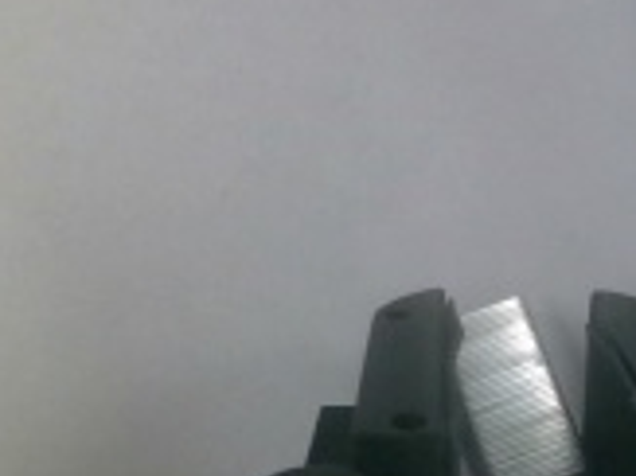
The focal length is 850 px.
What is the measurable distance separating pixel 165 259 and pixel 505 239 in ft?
0.160

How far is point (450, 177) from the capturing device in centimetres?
12.3

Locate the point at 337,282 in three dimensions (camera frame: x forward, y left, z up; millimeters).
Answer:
(121, -3, -6)

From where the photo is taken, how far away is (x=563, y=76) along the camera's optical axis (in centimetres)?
12.5

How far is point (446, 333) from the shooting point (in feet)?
0.311

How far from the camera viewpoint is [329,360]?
117 millimetres

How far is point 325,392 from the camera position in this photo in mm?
116

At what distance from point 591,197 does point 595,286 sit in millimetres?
13

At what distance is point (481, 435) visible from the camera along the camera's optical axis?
104 mm

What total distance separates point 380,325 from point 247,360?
0.036 meters

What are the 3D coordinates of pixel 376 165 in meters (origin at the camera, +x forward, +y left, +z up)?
(0.126, -0.009, 0.011)

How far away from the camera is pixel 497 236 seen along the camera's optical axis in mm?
119

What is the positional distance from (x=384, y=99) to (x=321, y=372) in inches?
1.67

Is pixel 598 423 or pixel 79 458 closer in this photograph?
pixel 598 423

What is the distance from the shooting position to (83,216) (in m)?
0.132

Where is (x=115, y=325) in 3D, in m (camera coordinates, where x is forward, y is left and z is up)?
(0.125, 0.028, -0.013)

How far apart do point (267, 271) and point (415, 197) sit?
0.078 feet

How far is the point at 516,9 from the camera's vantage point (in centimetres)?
13.1

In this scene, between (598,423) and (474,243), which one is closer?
(598,423)

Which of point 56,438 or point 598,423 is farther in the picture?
point 56,438
